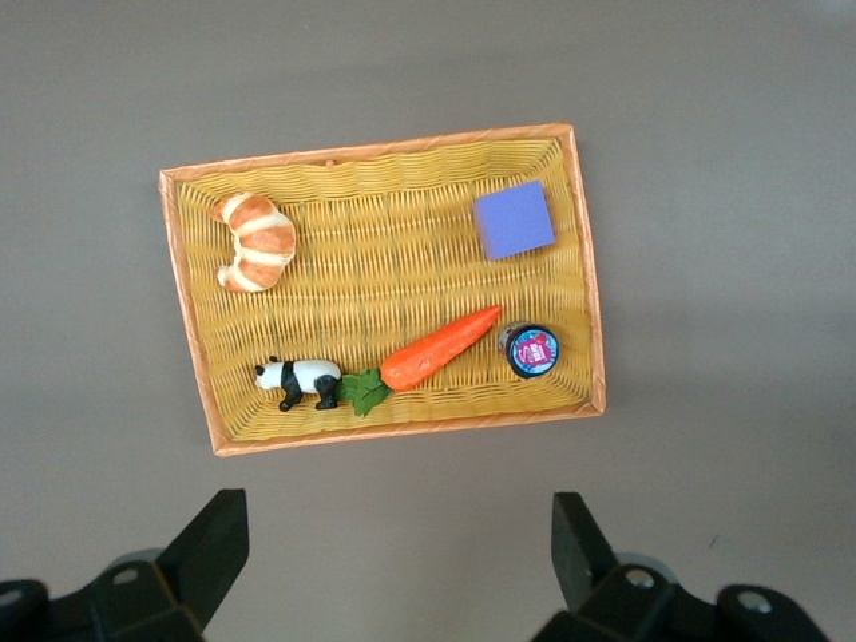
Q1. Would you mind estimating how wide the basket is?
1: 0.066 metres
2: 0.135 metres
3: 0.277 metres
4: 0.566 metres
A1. 3: 0.277 metres

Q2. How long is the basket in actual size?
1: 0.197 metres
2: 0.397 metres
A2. 2: 0.397 metres

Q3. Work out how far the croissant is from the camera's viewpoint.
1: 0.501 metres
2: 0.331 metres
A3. 1: 0.501 metres

